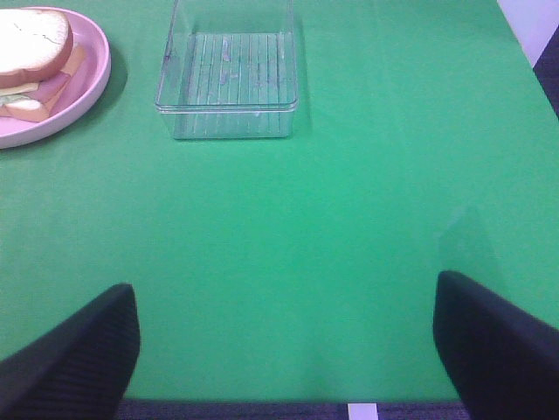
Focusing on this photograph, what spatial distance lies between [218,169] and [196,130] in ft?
0.147

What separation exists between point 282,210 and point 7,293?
0.229 metres

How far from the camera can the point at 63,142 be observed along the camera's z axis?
0.428 m

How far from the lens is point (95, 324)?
95mm

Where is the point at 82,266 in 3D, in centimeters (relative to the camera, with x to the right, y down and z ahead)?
(-16.0, 5.8, 35.8)

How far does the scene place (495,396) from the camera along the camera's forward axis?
93 mm

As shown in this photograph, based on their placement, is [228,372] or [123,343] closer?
[123,343]

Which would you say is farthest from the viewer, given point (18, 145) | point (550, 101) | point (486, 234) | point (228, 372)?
point (550, 101)

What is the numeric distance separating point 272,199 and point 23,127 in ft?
0.845

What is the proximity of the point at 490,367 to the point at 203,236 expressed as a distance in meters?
0.301

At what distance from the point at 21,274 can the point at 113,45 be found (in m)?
0.280

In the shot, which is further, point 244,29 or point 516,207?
point 244,29

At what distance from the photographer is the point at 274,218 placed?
1.261 feet

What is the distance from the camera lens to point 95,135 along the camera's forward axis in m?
0.434

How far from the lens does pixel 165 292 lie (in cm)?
34.6

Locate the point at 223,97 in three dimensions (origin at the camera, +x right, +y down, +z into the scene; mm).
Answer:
(-60, -103, 464)

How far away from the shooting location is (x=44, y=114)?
43.0 centimetres

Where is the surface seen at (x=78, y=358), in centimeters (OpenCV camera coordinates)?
(-4.0, 3.2, 8.7)

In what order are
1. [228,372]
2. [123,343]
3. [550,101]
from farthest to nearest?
1. [550,101]
2. [228,372]
3. [123,343]

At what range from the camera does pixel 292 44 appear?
0.497 meters

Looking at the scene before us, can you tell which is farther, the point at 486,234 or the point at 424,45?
the point at 424,45

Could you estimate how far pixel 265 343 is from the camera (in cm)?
32.6
